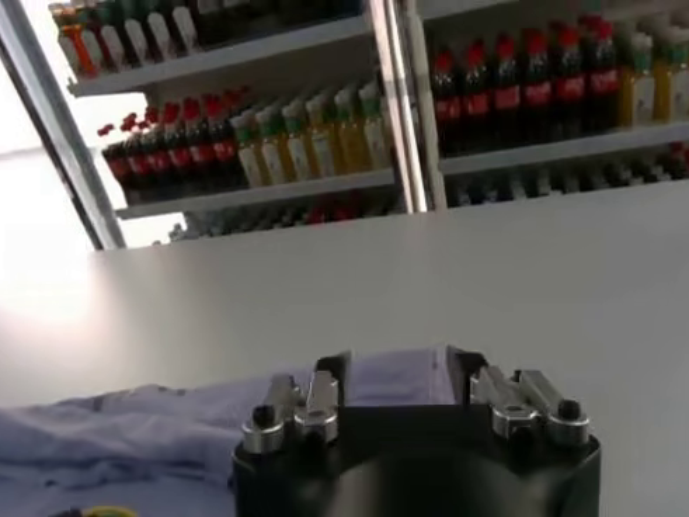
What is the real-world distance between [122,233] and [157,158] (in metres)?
1.16

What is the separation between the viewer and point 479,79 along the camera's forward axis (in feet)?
3.49

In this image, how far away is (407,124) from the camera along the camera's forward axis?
1016 millimetres

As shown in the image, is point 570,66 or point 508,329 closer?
point 508,329

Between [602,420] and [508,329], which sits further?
[508,329]

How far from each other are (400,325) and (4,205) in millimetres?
2782

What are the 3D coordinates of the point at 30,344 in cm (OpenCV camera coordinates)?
(-37.7, 10.4, 59.5)

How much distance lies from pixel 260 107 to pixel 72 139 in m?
1.30

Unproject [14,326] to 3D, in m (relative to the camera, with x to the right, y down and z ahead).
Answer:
(-0.435, 0.091, 0.657)

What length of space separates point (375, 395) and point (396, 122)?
0.78m

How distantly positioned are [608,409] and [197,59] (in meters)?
1.24

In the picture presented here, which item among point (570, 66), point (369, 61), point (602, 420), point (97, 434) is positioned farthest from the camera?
point (369, 61)

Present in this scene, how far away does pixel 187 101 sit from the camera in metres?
1.45

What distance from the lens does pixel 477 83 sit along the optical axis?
106.7cm

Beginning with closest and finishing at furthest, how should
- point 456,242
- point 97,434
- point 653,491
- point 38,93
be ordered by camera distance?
1. point 653,491
2. point 97,434
3. point 456,242
4. point 38,93

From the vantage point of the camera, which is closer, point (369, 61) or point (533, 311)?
point (533, 311)

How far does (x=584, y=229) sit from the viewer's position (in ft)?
1.66

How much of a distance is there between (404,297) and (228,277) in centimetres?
26.3

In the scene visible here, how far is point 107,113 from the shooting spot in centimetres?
212.7

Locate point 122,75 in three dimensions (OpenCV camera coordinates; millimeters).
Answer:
(-590, -490, 1309)

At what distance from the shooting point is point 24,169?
7.906ft

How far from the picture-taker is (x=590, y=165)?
1249 mm

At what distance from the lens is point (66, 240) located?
2556 mm
